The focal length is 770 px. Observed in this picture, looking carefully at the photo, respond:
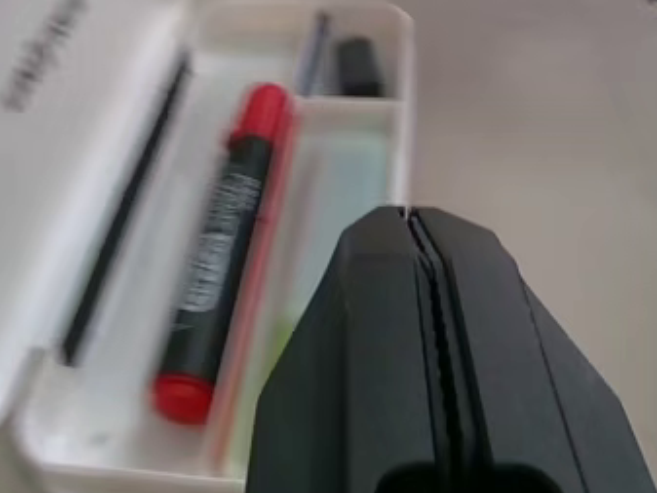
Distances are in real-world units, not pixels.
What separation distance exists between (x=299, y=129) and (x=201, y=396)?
10.6 centimetres

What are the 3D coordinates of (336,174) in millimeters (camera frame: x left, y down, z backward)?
(-3, -23, -249)

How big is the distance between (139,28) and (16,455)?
12.2cm

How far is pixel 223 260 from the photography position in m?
0.210

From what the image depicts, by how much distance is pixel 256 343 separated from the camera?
20.7 cm

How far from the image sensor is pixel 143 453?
18.8 centimetres

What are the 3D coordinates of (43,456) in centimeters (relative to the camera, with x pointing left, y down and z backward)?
(6.4, 4.7, -18.0)

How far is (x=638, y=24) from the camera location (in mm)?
312

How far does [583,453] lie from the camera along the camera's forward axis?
6.2 centimetres

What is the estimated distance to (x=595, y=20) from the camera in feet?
1.024

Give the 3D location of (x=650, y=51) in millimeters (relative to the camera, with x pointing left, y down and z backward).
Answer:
(-129, -78, -300)

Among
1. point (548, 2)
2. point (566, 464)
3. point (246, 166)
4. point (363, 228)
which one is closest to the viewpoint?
point (566, 464)

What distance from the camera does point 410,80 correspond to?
10.66 inches

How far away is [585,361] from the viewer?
6.9 centimetres

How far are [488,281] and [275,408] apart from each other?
2.4 centimetres

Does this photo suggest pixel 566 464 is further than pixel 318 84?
No

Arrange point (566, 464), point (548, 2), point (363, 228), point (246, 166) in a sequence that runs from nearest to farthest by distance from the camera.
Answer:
1. point (566, 464)
2. point (363, 228)
3. point (246, 166)
4. point (548, 2)

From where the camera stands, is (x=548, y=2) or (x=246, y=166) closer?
(x=246, y=166)

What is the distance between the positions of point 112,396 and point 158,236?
50 mm

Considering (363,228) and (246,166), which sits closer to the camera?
(363,228)

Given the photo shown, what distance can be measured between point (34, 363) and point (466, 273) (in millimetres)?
135

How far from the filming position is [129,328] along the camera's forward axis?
0.689 feet

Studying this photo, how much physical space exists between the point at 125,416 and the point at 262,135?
0.092 meters
